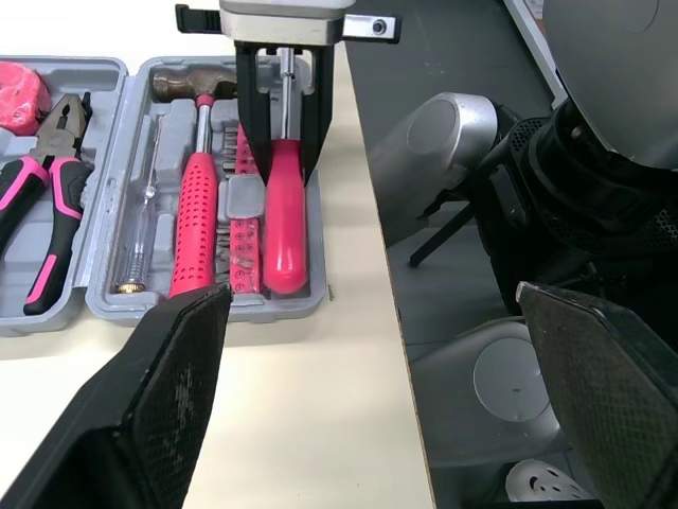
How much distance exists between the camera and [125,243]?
22.1 centimetres

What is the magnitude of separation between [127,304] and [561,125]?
0.278 m

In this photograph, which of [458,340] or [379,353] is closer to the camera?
[379,353]

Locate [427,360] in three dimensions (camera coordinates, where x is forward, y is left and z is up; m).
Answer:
(0.342, -0.069, -0.087)

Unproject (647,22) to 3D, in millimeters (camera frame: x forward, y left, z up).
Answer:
(178, -131, 100)

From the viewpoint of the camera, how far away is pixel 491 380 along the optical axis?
0.281 m

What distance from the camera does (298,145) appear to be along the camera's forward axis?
0.224m

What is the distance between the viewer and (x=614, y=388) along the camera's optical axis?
0.221 feet

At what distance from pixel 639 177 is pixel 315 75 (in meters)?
0.200

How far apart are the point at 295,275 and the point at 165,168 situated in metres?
0.114

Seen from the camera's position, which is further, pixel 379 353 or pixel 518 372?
pixel 518 372

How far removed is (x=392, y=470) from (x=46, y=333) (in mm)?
186

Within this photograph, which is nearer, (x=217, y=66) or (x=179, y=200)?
(x=179, y=200)

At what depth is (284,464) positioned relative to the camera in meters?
0.193

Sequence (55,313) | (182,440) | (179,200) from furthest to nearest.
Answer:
(179,200) > (55,313) > (182,440)

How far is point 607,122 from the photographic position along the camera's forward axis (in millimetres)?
211

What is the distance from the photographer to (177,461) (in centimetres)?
6.8

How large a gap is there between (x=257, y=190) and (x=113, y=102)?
0.119 meters

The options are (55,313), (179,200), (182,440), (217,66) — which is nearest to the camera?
(182,440)

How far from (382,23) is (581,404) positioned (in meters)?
0.180

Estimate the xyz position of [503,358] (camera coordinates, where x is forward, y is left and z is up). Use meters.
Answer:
(0.280, -0.109, -0.070)

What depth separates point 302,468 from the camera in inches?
7.57

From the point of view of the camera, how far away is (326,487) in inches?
7.46
